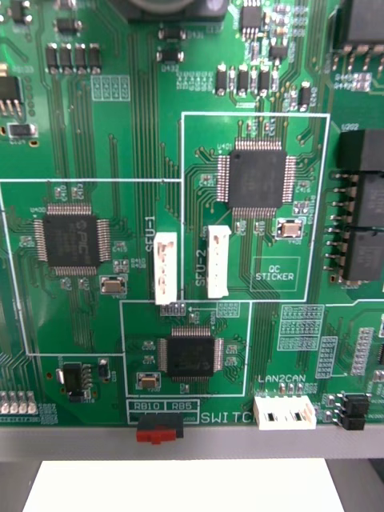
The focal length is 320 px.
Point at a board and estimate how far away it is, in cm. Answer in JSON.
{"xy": [104, 164], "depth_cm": 5.5}
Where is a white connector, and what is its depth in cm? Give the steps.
Position in the image: (218, 238)
Edge pixels: (218, 298), (219, 226)
Span in pixels = sqrt((219 - 218)**2 + (298 - 226)**2) = 72 px
Real span ~ 1.3 cm
Distance = focal length * real span / span in pixels = 320 * 1.3 / 72 = 5.8 cm
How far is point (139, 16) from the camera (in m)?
0.047
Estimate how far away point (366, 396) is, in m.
0.070
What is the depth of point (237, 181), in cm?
5.5
